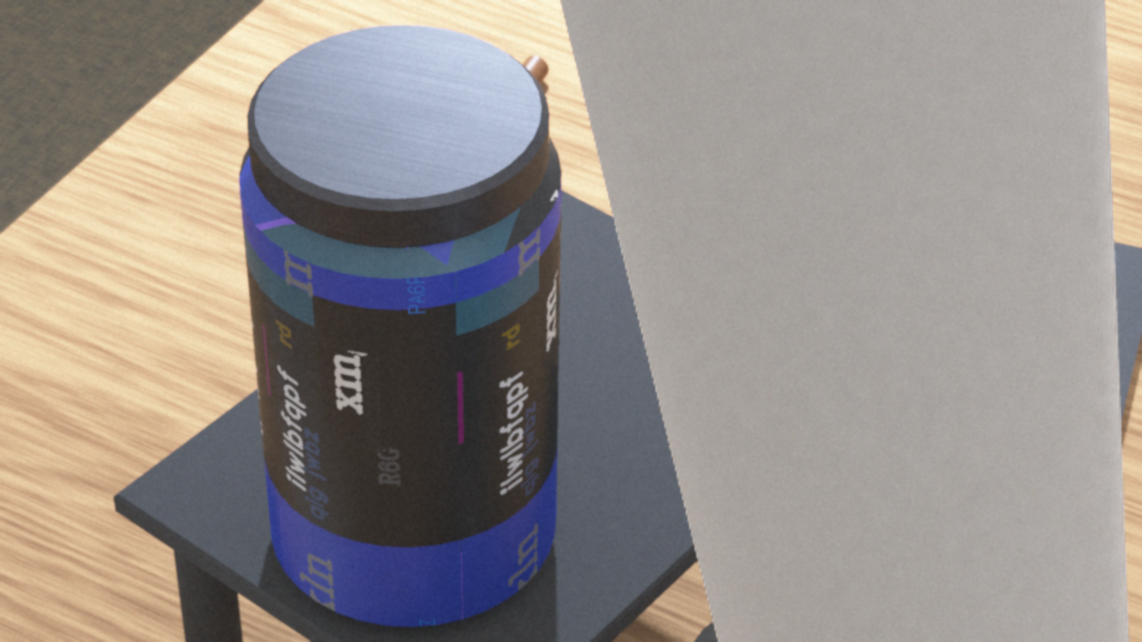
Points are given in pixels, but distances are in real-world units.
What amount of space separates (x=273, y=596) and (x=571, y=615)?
8.2 centimetres

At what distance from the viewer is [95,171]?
95.8 centimetres

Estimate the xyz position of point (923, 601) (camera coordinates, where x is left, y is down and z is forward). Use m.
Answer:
(-0.061, 0.049, 0.447)

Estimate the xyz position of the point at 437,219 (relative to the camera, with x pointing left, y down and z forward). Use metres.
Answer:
(0.031, -0.024, 0.601)

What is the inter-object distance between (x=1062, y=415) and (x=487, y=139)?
0.22m

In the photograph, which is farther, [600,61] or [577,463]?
[577,463]

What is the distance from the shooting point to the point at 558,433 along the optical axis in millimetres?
753

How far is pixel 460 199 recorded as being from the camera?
0.60 metres

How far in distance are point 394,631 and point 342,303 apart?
0.12 meters

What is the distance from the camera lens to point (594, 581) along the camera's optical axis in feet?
2.33

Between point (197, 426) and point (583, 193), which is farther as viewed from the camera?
point (583, 193)

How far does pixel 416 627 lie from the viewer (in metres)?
0.70

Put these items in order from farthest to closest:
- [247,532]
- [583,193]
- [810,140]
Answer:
1. [583,193]
2. [247,532]
3. [810,140]

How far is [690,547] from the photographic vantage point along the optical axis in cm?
72.0

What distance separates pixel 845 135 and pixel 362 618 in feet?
1.17

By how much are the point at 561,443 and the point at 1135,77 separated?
369mm

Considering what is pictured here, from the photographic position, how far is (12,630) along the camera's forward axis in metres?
0.79

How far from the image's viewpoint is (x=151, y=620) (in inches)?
31.29

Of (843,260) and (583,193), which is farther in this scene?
(583,193)

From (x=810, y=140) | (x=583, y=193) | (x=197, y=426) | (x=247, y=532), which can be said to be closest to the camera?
(x=810, y=140)

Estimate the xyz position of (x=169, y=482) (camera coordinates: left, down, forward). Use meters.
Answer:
(0.114, 0.046, 0.736)

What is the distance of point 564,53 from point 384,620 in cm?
38.1

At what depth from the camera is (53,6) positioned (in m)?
2.54
